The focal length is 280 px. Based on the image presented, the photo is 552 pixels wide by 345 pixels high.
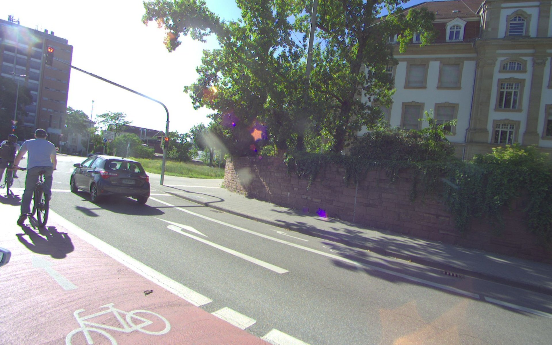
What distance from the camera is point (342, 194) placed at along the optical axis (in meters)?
11.6

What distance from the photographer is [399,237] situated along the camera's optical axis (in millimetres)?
9237

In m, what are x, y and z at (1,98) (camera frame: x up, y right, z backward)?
(20.49, -72.00, -74.08)

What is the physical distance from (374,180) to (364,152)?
3.90 ft

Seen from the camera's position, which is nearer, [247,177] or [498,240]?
[498,240]

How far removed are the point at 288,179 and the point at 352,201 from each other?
382 cm

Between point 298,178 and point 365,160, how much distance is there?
346 centimetres

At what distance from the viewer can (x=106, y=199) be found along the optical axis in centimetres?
1000

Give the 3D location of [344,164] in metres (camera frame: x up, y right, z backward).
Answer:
(0.60, 2.71, -11.47)

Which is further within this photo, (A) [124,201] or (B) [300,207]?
(B) [300,207]

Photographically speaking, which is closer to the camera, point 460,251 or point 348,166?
point 460,251

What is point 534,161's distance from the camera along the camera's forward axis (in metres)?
8.22

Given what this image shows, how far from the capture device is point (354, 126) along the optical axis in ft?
56.2

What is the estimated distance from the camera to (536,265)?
7512 mm

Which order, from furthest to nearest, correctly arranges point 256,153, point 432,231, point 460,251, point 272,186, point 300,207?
point 256,153, point 272,186, point 300,207, point 432,231, point 460,251

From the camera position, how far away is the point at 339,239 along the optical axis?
8.21m

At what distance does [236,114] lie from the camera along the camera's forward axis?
17571mm

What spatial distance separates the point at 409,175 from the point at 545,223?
3.68m

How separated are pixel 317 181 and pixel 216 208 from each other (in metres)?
4.53

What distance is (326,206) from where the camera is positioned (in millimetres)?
12176

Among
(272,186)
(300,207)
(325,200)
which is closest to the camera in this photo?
(325,200)

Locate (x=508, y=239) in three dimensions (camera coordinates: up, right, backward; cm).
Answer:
(-168, 676, -831)

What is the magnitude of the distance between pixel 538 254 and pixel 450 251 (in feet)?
7.83
